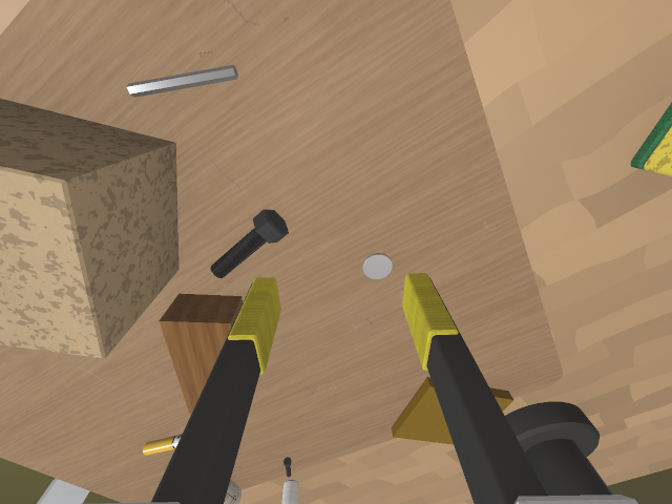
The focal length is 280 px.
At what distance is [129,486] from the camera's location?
307 mm

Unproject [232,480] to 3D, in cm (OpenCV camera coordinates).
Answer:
(-11.5, 25.4, 30.7)

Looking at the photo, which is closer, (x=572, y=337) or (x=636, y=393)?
(x=572, y=337)

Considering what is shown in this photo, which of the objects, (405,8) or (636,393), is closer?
(405,8)

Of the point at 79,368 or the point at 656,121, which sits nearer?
the point at 656,121

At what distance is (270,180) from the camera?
14.1 centimetres

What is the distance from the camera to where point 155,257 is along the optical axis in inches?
5.27

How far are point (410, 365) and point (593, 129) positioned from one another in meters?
0.18

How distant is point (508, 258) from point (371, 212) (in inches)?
3.63

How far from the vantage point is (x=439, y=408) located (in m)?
0.23

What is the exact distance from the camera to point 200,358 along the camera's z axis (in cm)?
17.1

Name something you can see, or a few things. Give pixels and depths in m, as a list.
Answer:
- box (81, 229): 0.084 m
- battery (161, 445): 0.251 m
- block (197, 337): 0.162 m
- bolt (265, 230): 0.138 m
- coin (377, 266): 0.167 m
- tile (429, 417): 0.240 m

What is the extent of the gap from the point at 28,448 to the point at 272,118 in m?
0.39

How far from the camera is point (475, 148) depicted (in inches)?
5.36

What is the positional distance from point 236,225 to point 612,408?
0.37 metres

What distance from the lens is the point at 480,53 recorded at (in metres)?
0.12

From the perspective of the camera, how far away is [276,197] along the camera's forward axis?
14.6 centimetres

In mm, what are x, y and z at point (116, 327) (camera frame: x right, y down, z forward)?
(-90, 31, 113)
